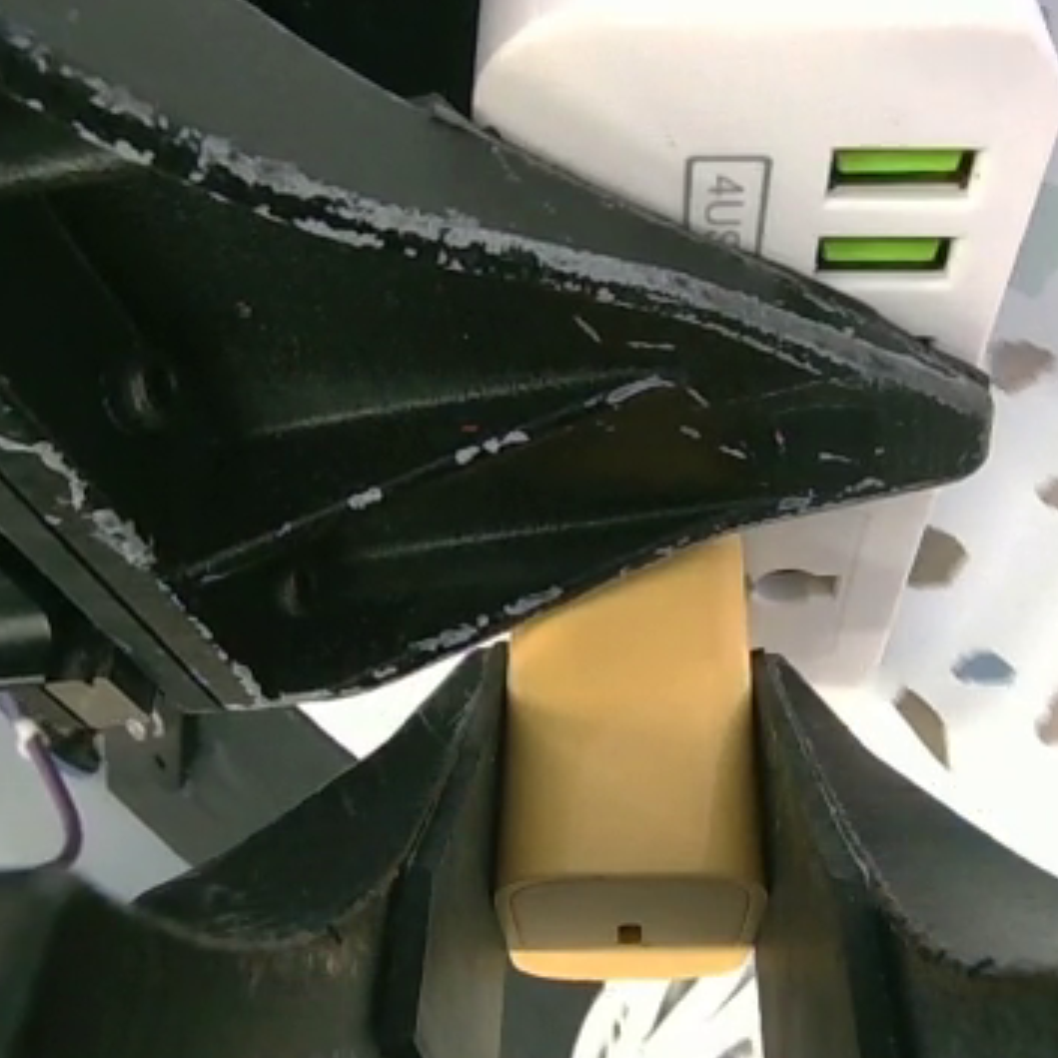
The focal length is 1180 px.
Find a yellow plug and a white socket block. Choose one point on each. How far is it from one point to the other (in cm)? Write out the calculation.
Yellow plug: at (621, 789), depth ≈ 11.7 cm
White socket block: at (771, 73), depth ≈ 9.1 cm
Difference across the image ≈ 6.2 cm
Depth difference = 11.7 - 9.1 = 2.6 cm
Straight-line distance = sqrt(difference across the image^2 + depth difference^2) = sqrt(6.2^2 + 2.6^2) = 6.7 cm
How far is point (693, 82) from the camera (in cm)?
9.1
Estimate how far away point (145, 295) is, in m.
0.092
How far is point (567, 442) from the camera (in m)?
0.110
